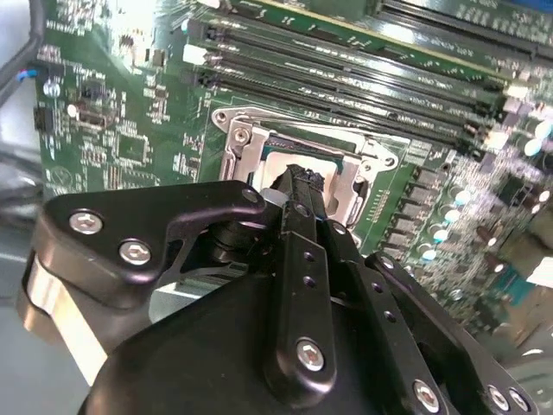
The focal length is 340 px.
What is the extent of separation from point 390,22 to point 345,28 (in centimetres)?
3.7

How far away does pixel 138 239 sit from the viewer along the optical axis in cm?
7.2

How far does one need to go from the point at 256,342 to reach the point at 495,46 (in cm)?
16.5

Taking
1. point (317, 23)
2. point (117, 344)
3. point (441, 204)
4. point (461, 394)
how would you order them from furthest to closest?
point (441, 204), point (317, 23), point (461, 394), point (117, 344)

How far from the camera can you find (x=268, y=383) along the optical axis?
6.0cm

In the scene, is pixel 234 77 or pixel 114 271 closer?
pixel 114 271

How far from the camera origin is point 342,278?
102 millimetres

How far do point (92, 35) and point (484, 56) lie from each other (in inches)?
7.32

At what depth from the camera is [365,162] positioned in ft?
0.597

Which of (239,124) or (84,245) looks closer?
(84,245)

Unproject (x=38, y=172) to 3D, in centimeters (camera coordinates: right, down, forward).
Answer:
(-14.8, -2.1, 21.3)

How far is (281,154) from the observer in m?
0.182

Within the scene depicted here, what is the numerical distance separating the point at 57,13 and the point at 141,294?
0.160m

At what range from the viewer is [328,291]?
0.083 metres

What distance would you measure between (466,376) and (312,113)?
0.432ft

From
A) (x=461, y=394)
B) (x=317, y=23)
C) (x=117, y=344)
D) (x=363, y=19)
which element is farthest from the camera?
(x=363, y=19)

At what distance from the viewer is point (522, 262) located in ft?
0.637

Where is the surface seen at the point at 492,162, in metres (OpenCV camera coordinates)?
(0.120, -0.024, 0.186)

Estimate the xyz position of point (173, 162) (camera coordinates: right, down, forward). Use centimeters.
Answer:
(-5.7, -2.4, 19.2)

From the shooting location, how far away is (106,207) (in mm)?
75

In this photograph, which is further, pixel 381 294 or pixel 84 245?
pixel 381 294

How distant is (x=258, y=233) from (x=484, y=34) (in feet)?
0.439

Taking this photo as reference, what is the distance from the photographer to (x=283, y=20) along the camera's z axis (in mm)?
141
